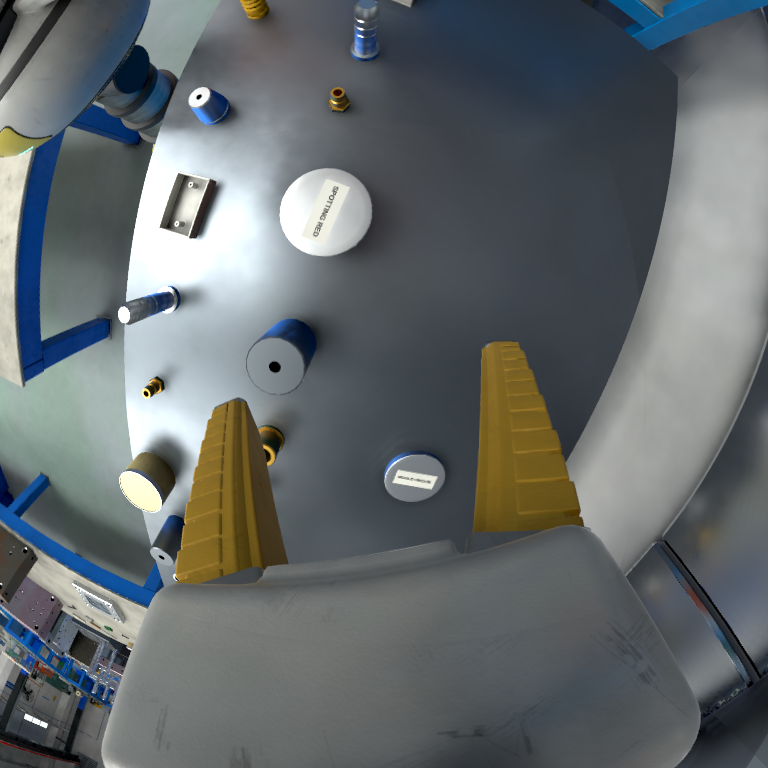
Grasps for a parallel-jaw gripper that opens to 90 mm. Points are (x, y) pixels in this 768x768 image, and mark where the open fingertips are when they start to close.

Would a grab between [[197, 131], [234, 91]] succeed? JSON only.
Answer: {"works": true}

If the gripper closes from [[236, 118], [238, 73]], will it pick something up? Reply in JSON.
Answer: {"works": false, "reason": "slips"}

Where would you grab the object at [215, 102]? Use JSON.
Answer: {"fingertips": [[195, 129], [234, 91]]}

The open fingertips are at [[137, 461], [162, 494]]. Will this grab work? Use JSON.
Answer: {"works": false, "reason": "too_narrow"}

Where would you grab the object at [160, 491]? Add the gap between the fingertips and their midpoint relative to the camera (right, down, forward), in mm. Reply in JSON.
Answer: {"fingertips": [[126, 456], [175, 499]], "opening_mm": 89, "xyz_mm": [-311, 126, 354]}

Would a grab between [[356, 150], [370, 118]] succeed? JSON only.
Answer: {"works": false, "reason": "misses"}

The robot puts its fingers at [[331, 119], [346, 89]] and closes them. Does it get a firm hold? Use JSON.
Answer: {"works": true}

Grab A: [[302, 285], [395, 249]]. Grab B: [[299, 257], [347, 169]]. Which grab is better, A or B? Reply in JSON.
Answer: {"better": "B", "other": "slips"}

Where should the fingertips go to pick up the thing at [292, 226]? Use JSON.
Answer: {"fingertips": [[289, 249], [369, 183]]}

